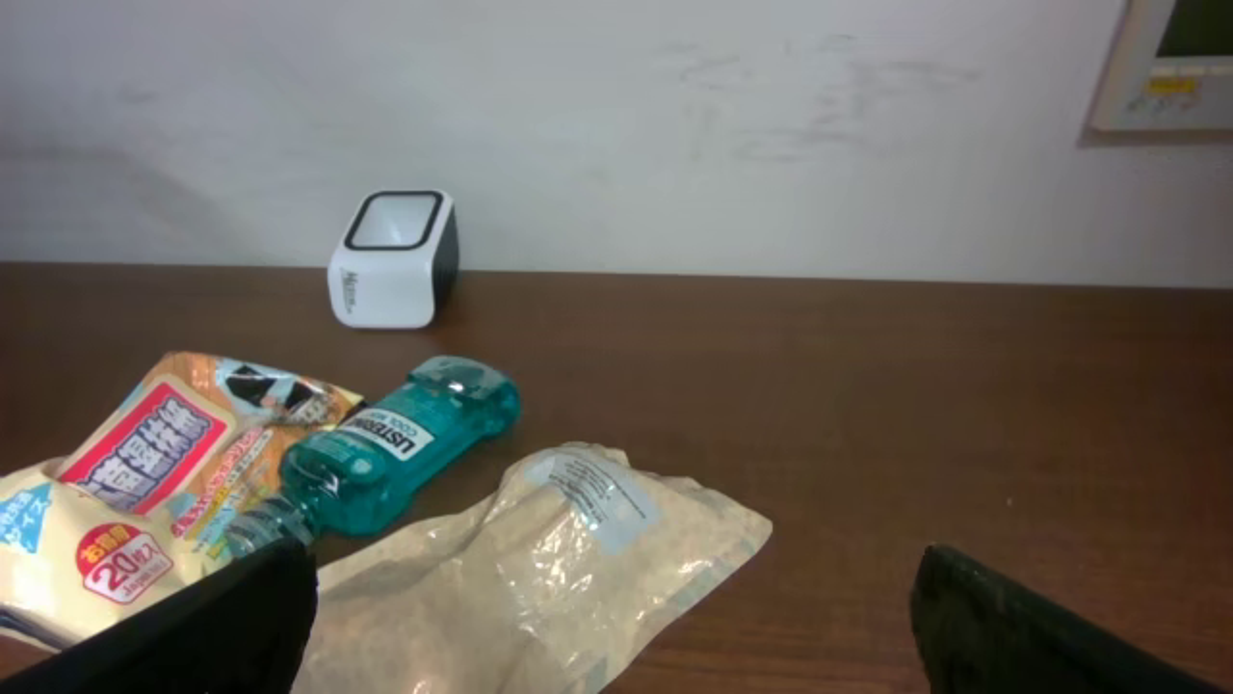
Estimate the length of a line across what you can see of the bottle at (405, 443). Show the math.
Actual size ≈ 17.3 cm
Endpoints: (231, 553), (509, 379)
Size in pixels = sqrt((509 - 231)^2 + (553 - 379)^2) = 328 px
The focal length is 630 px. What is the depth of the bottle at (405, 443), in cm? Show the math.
Depth = focal length * actual size / size in pixels = 630 * 17.3 / 328 = 33.2 cm
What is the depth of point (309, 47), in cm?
55.7
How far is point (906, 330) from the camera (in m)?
0.52
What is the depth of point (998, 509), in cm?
33.8
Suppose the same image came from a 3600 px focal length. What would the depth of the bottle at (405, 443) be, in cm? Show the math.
Depth = focal length * actual size / size in pixels = 3600 * 17.3 / 328 = 189.9 cm
